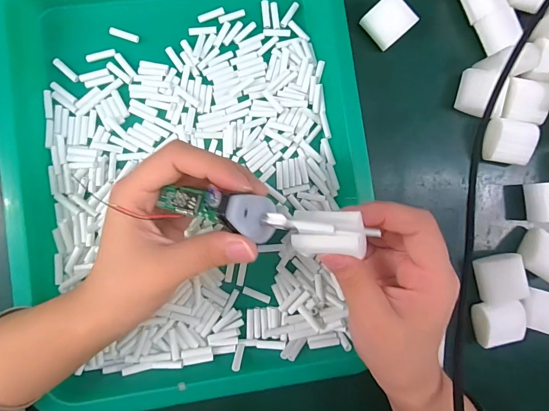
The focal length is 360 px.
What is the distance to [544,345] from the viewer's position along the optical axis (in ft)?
1.041

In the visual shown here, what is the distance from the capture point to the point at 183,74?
0.277 metres

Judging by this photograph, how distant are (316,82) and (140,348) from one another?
244 mm

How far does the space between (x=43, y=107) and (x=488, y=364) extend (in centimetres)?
41.4

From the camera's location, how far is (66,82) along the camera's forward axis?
26.8 centimetres

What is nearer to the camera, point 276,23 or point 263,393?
point 276,23

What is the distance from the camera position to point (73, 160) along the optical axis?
0.267 m

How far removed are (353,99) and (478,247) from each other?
0.174 m

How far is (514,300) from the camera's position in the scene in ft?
1.009

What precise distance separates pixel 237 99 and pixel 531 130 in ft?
0.805

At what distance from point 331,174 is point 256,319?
12.9 cm

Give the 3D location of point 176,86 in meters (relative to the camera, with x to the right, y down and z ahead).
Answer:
(-0.079, -0.096, 0.277)

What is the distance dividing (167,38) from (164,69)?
0.026 meters

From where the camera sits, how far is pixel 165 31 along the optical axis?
27.6 centimetres

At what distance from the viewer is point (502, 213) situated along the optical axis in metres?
0.327

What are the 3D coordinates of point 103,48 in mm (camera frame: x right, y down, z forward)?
(-137, -126, 271)

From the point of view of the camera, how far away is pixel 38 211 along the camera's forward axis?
255 millimetres

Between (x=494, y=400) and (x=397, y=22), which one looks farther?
(x=494, y=400)

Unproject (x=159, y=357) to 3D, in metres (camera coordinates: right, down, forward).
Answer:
(-0.086, 0.112, 0.273)

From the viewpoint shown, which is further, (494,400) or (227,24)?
(494,400)

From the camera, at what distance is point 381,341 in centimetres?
20.1
